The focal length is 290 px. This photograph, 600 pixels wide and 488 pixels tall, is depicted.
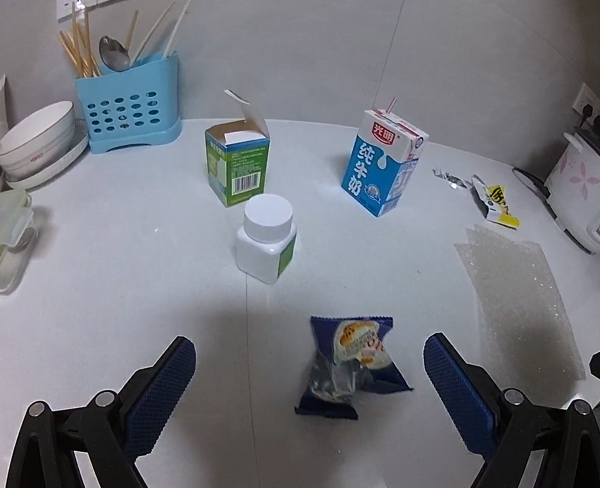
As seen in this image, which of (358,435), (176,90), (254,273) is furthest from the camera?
(176,90)

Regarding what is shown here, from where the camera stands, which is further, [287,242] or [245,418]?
[287,242]

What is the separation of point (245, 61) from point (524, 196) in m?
0.60

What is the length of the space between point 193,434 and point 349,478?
11.6 centimetres

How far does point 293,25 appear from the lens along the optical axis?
1.089 feet

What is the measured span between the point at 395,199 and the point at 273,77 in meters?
0.27

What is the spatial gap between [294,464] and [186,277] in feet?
0.59

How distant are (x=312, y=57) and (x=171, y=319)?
410mm

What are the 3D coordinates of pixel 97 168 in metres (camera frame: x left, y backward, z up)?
(0.297, -0.331, 0.116)

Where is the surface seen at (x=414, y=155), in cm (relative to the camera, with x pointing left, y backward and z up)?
(-12.3, -28.1, 9.7)

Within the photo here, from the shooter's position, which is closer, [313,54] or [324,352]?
[324,352]

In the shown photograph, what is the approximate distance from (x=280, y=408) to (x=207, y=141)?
0.26 metres

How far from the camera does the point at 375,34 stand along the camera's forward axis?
346mm

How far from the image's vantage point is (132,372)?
178 millimetres

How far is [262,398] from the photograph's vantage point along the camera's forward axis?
18.3cm

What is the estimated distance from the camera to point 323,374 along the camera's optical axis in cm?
18.0

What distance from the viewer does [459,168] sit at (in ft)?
1.52

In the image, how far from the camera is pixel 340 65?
0.39 meters

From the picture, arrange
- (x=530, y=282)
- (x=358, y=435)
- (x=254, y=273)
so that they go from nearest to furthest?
(x=358, y=435), (x=254, y=273), (x=530, y=282)

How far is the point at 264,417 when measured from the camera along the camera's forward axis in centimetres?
17.4

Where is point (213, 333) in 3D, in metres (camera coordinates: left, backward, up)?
(0.069, -0.211, -0.070)

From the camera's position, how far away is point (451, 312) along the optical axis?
25.4 cm

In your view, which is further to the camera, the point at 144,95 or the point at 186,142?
the point at 186,142
